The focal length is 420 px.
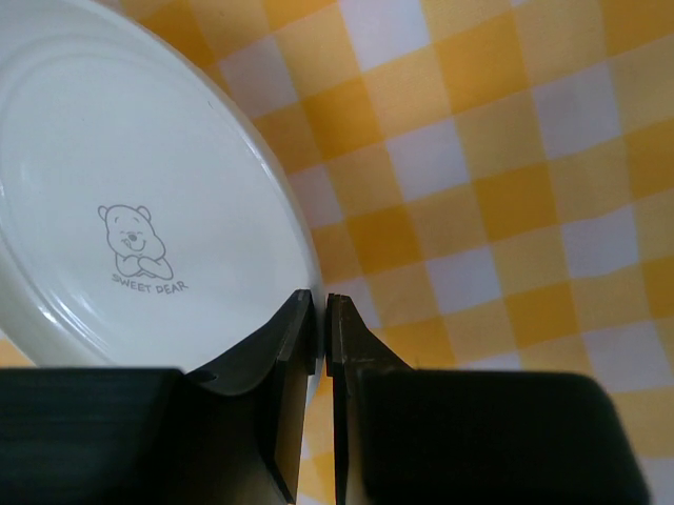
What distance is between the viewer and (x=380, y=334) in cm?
17.9

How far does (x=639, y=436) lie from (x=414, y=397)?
0.189 meters

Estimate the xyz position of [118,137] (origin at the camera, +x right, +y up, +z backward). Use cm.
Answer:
(-8.2, 4.5, -15.3)

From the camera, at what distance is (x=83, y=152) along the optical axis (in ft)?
0.529

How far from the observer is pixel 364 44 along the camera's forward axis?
142 mm

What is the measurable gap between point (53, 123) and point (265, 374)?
5.73 inches

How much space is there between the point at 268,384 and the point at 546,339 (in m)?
0.132

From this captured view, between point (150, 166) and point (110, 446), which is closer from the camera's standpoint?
point (110, 446)

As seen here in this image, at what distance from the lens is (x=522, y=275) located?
158 mm

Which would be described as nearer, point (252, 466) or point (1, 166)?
point (252, 466)

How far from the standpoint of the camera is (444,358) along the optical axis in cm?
17.7

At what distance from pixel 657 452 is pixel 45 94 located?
0.273m

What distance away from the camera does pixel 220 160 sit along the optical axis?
0.150m

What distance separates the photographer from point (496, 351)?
17.1 centimetres

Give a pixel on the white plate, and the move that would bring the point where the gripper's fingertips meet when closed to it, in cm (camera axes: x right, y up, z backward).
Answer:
(126, 189), offset (-7.8, 4.3, -1.4)

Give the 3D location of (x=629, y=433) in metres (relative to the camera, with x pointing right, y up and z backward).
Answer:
(0.120, -0.073, -0.168)

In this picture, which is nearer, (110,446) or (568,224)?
(110,446)

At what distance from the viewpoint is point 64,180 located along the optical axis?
17.2cm
